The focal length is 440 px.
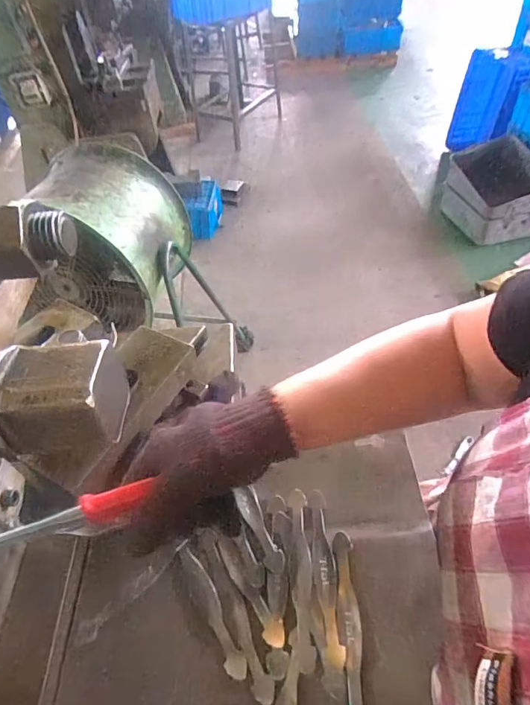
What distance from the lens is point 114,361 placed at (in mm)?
483

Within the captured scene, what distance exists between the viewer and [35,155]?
1716mm

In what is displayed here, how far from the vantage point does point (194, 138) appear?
95.64 inches

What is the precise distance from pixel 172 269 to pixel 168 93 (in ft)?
5.764

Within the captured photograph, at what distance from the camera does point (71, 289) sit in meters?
1.035

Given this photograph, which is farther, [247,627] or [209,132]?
[209,132]

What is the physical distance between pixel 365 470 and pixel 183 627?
0.734 feet

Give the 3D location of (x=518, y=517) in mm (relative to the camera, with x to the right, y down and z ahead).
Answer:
(138, 90, 246)

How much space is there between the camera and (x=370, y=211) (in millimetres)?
1917

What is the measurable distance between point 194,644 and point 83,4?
1682mm

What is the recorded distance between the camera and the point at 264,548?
41.4cm

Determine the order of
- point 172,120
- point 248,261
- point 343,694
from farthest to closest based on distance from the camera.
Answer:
point 172,120
point 248,261
point 343,694

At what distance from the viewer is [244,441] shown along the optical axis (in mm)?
307

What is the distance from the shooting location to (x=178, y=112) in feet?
7.953

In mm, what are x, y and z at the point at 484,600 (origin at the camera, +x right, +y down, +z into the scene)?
(126, 143, 260)

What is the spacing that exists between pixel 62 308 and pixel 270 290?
3.952 feet

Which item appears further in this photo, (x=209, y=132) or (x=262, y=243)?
(x=209, y=132)

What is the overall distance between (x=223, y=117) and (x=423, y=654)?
275.6cm

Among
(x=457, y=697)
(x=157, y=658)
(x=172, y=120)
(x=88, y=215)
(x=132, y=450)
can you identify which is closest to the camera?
(x=457, y=697)

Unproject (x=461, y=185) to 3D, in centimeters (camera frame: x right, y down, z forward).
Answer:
(89.9, -77.0, 206.0)

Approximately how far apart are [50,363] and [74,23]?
1.634 m

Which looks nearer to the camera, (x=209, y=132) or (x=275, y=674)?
(x=275, y=674)

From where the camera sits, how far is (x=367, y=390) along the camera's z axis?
36.1 centimetres
